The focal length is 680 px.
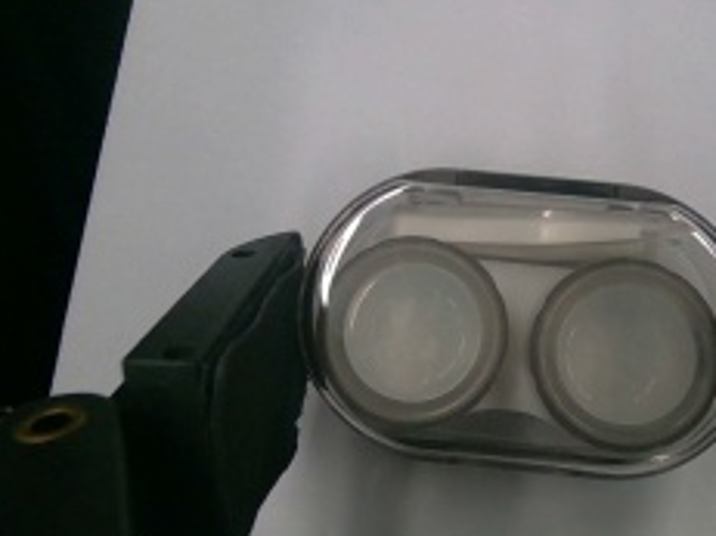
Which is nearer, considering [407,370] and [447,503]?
[407,370]

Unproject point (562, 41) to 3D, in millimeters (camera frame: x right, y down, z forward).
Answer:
(40, -44, 125)

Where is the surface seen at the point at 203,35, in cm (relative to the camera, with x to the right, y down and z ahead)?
(-3.0, -4.5, 13.5)

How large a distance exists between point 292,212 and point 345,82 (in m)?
0.027

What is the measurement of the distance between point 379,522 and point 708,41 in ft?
0.354

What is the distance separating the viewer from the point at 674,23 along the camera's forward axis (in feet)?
0.401

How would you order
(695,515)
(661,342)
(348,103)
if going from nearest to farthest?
(661,342), (695,515), (348,103)

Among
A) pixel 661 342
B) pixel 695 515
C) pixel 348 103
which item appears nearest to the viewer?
pixel 661 342

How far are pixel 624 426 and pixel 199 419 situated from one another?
45mm

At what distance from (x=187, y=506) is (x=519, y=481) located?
0.064 meters

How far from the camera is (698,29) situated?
0.398ft

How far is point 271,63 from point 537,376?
8.5 centimetres

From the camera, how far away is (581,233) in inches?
3.07

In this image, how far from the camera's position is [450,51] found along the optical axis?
0.128m

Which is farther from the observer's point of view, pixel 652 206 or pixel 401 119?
pixel 401 119

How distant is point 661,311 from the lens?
7.4 centimetres

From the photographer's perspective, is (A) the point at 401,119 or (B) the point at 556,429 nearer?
(B) the point at 556,429

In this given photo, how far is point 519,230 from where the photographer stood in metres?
0.080

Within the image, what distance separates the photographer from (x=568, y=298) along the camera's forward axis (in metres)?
0.076

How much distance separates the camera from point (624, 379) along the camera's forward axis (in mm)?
74

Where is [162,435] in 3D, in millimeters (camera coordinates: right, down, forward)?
(-18, 15, 67)

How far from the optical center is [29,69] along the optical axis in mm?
224

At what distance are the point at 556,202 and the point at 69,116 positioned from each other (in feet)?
0.618
